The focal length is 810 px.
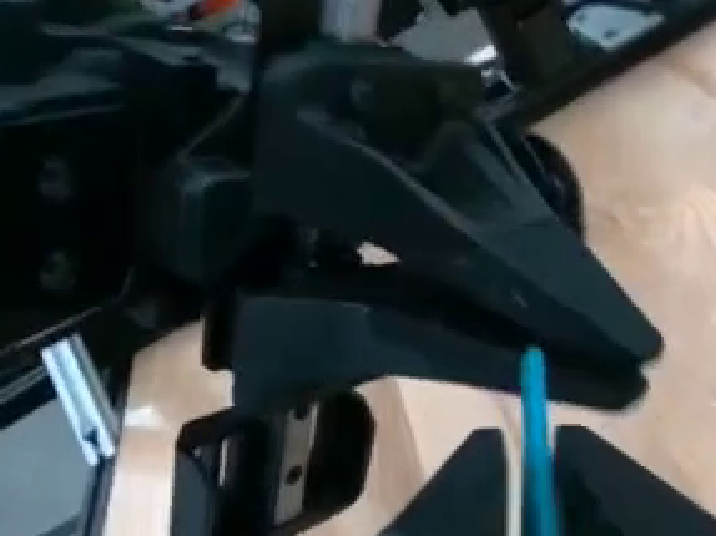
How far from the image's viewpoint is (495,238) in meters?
0.141

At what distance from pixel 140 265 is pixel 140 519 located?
311mm

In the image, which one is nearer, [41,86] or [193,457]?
[41,86]

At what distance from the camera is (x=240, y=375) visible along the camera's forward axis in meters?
0.172

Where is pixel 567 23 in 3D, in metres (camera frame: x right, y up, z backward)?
(0.151, 0.174, -0.571)

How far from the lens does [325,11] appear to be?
166 mm

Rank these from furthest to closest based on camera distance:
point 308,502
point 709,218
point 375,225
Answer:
point 709,218 > point 308,502 > point 375,225

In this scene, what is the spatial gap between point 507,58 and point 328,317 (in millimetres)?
431

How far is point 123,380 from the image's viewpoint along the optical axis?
581 millimetres

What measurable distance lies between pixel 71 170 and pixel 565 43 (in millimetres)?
450

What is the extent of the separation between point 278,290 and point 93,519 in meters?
0.367

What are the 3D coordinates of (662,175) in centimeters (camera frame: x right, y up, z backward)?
(16.9, 5.1, -43.4)

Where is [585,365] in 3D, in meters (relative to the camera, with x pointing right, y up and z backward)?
(0.039, -0.017, -0.133)

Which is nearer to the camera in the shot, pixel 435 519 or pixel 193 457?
pixel 435 519

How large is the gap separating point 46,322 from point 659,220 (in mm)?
328

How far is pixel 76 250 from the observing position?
0.539 ft

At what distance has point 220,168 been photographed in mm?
168

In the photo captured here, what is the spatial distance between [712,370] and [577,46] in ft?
1.032

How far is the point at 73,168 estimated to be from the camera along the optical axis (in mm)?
160

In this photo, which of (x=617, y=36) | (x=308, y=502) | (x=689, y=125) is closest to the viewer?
(x=308, y=502)

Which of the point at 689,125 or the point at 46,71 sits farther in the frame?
the point at 689,125

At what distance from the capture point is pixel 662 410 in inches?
12.09

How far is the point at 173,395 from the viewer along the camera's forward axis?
538 millimetres
